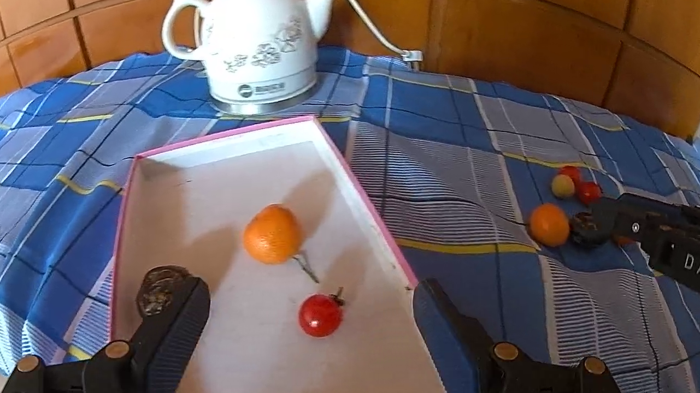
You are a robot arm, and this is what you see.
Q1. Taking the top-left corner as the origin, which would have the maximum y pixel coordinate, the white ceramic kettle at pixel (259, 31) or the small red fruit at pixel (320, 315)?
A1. the small red fruit

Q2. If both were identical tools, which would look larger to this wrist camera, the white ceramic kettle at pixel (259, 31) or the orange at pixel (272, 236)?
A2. the orange

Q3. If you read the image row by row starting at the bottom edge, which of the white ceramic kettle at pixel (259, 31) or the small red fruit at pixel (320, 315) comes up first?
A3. the small red fruit

